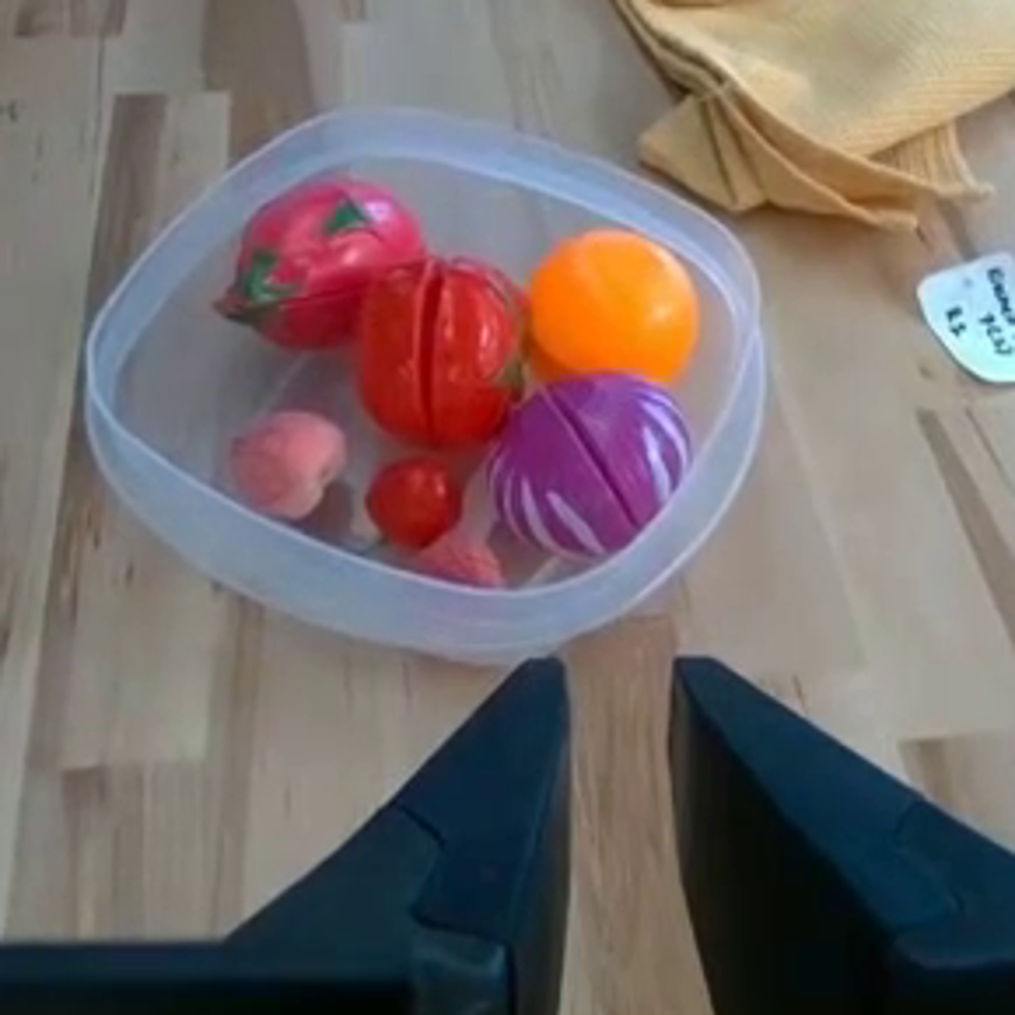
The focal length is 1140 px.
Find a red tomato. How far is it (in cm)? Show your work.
Pixel: (414, 502)
Endpoints: (382, 532), (446, 468)
Apparent size = √((446 − 382)² + (532 − 468)²) = 91 px
Real size ≈ 2.5 cm
Depth = focal length × real size ÷ apparent size = 1140 × 2.5 ÷ 91 = 31.3 cm
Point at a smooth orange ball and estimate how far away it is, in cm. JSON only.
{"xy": [610, 292], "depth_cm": 33.3}
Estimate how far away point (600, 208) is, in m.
0.365
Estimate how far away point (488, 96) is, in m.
0.463
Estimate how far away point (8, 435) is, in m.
0.341
